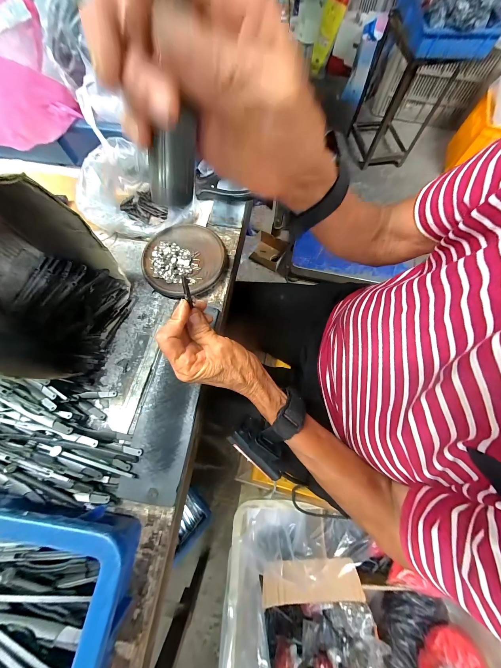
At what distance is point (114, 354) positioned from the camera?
285 mm

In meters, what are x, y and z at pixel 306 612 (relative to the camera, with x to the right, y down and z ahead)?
(0.128, 0.639, 0.527)

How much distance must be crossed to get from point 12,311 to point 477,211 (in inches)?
17.72

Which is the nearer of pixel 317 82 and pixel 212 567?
pixel 212 567

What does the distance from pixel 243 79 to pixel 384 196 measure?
1500 millimetres

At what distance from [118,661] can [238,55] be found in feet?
1.369

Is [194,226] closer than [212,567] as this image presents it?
Yes

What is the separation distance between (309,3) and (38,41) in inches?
19.99

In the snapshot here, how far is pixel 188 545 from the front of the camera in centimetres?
69.4

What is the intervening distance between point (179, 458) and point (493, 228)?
0.343 metres

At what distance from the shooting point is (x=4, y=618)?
0.152m

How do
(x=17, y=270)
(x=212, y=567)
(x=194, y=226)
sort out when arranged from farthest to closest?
(x=212, y=567) → (x=194, y=226) → (x=17, y=270)

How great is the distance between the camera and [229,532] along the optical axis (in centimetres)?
77.0

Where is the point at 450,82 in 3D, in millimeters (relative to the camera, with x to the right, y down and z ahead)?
(1086, -1366, 1247)

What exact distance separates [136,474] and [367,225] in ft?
1.156

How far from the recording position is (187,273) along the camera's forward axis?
1.043ft

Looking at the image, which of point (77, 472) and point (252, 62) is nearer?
point (252, 62)

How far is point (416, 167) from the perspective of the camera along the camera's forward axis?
138.8 cm

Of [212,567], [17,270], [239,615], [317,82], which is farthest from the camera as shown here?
[317,82]

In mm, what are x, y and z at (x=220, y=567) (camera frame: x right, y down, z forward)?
(-95, 730, 717)

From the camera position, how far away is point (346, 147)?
1.431m

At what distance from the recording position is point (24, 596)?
159mm

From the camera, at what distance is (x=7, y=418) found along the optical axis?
0.223 meters
